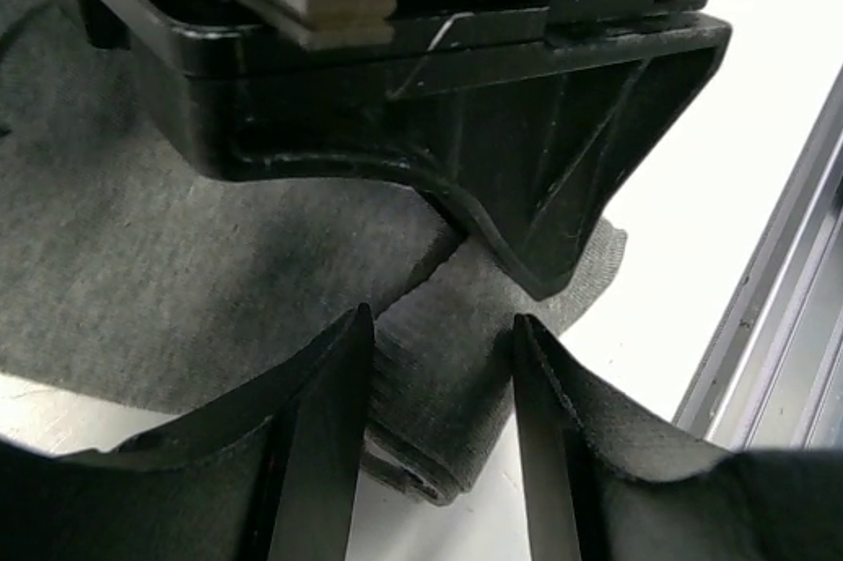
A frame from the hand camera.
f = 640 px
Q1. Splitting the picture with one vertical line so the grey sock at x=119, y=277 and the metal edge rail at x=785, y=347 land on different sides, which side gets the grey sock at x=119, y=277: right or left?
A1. left

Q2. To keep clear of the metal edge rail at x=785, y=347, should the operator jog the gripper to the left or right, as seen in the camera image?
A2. left

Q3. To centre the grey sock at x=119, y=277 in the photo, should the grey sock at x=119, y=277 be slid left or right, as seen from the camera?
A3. right

